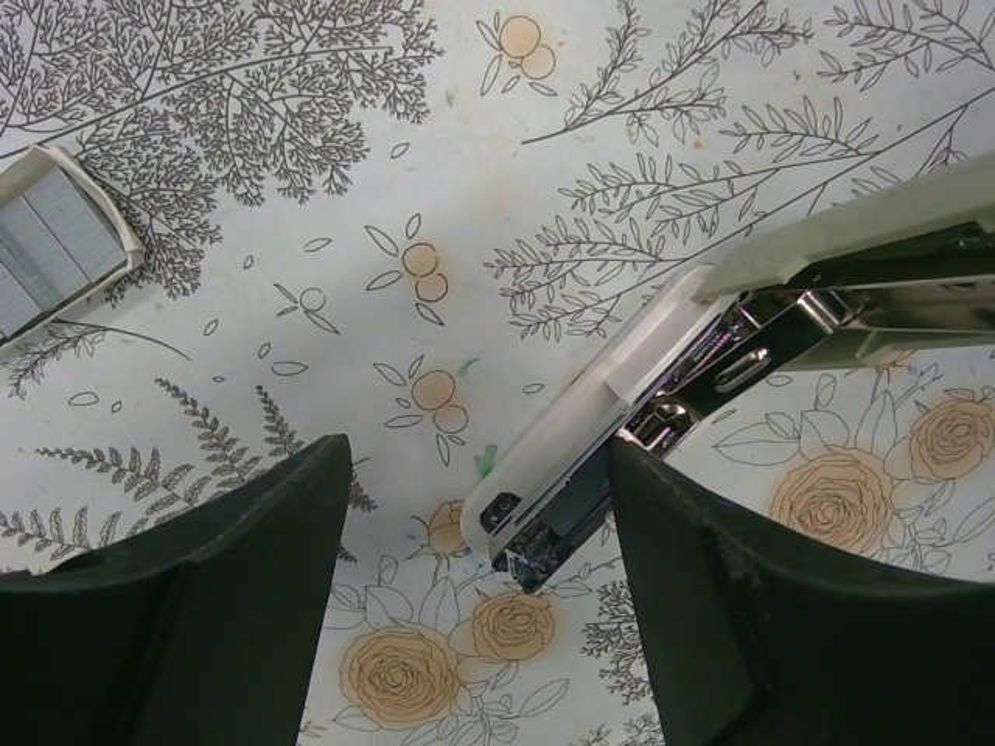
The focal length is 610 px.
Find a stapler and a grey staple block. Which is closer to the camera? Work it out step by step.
Stapler: at (886, 272), depth ≈ 10.5 cm
Grey staple block: at (56, 201), depth ≈ 15.2 cm
Depths: 10.5 < 15.2
Closer: stapler
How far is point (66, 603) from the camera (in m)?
0.048
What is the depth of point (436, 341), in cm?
17.1
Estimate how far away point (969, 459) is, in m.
0.185
